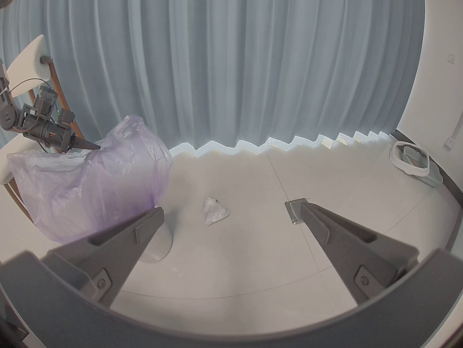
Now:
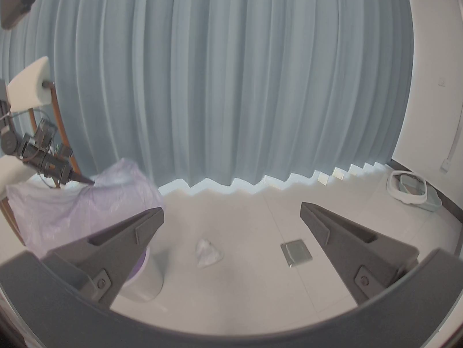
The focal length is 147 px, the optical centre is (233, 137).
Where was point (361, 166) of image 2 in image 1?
[366, 134]
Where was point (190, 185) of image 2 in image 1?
[196, 148]
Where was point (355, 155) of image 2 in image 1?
[360, 122]
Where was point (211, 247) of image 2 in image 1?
[217, 205]
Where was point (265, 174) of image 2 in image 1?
[269, 135]
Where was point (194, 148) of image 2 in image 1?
[198, 110]
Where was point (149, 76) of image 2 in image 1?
[148, 39]
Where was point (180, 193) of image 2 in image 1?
[186, 156]
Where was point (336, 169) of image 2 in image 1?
[341, 134]
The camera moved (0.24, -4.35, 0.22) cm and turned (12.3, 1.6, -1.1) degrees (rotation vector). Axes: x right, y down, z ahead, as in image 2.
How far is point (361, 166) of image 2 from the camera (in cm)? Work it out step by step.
Same point in image 1: (366, 134)
Lens distortion: too large to triangulate
Depth: about 104.6 cm
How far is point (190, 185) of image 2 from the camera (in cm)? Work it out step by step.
Same point in image 1: (196, 148)
Lens distortion: small
Without the rotation = (196, 148) rotated by (-12.3, -1.6, 1.1) degrees = (189, 180)
Shift in y = 180 - 185 = -5 px, too small to triangulate
Depth: about 85.6 cm
